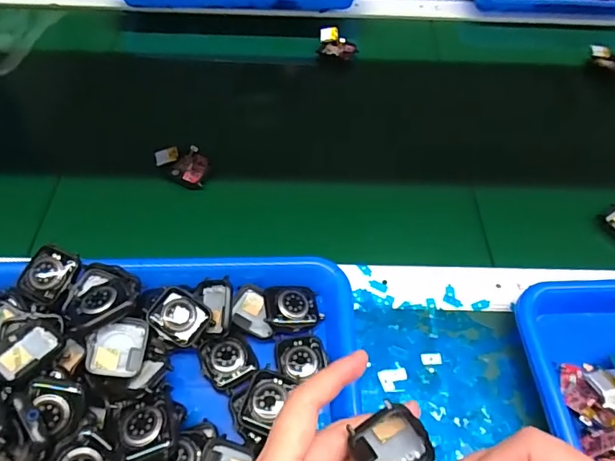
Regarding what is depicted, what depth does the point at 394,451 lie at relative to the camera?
254mm

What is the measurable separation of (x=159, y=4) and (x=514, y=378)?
59.1 centimetres

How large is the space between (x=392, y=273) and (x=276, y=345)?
12.1cm

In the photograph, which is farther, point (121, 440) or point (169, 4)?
point (169, 4)

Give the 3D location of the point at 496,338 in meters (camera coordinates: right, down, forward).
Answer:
(0.152, 0.087, 0.385)

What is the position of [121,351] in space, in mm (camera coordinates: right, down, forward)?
(-132, 86, 341)

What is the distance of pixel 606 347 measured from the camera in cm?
37.3

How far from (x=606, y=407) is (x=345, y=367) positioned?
20.7 cm

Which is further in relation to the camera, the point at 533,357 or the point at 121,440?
the point at 533,357

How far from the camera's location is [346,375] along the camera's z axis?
24.6 centimetres

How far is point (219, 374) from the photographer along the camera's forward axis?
1.145 feet

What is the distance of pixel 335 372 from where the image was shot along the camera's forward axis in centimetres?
24.5

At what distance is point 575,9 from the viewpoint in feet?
2.119

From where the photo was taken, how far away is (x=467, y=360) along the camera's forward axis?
375 millimetres

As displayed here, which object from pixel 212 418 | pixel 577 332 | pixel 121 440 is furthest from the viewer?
pixel 577 332

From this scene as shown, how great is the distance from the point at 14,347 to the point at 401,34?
0.591 meters

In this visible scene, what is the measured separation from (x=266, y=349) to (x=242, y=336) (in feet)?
0.070

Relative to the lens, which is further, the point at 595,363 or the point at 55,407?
the point at 595,363

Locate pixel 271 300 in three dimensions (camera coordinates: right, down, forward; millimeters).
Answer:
(-28, 55, 372)

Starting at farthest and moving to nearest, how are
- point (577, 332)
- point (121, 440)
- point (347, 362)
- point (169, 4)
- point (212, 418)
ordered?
1. point (169, 4)
2. point (577, 332)
3. point (212, 418)
4. point (121, 440)
5. point (347, 362)

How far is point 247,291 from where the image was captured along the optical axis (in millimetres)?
388

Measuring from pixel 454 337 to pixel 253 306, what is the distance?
0.163 meters

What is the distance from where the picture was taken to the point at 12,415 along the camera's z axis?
289 mm
